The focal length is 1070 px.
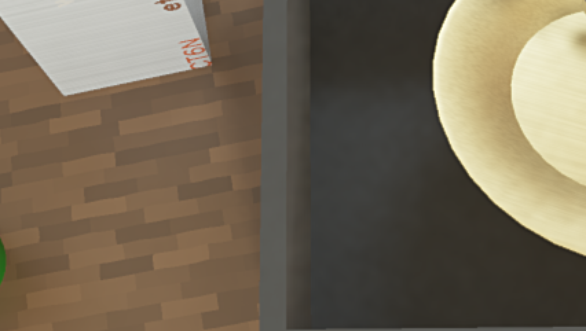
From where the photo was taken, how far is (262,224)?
0.479 m

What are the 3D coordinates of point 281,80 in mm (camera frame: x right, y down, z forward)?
(-6, -40, 501)

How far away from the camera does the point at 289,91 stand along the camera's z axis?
51.1 centimetres

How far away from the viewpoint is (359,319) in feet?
1.899

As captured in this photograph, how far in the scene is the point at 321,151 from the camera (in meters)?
0.612

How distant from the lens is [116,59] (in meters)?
0.612

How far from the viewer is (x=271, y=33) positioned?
51.0cm

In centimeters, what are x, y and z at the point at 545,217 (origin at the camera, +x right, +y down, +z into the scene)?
(11.3, 2.3, 48.7)

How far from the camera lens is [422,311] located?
577 millimetres

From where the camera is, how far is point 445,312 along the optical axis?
57.5cm

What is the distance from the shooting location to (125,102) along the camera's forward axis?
0.639 m
